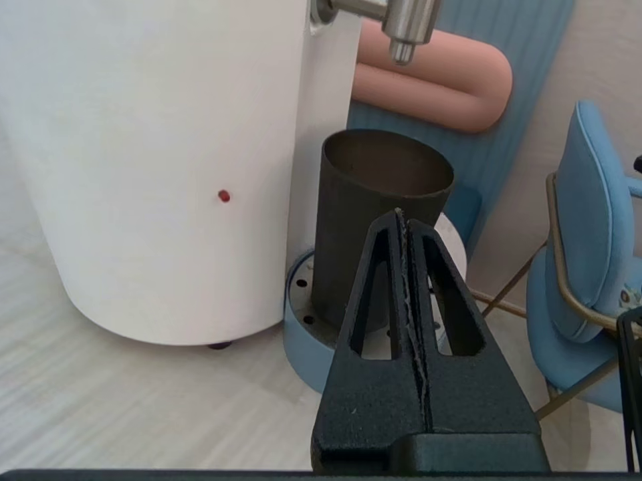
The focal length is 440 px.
the spot at pixel x=15, y=194/the spot at pixel x=319, y=302 farther from lens:
The spot at pixel x=15, y=194.
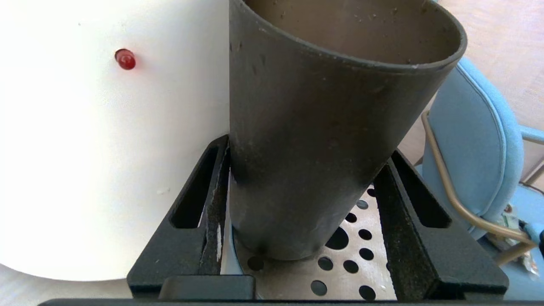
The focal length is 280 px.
the spot at pixel x=337, y=269/the spot at pixel x=370, y=165 farther from lens:
The spot at pixel x=337, y=269.
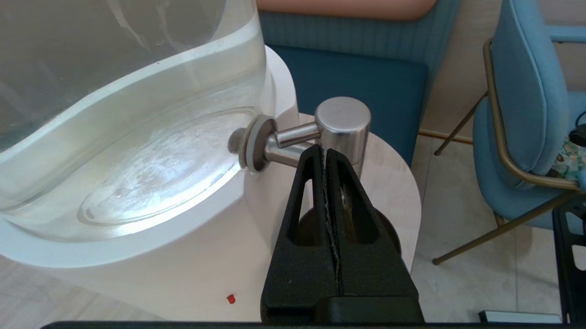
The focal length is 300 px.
the spot at pixel x=60, y=237/the spot at pixel x=571, y=77 farther from lens:
The spot at pixel x=571, y=77.
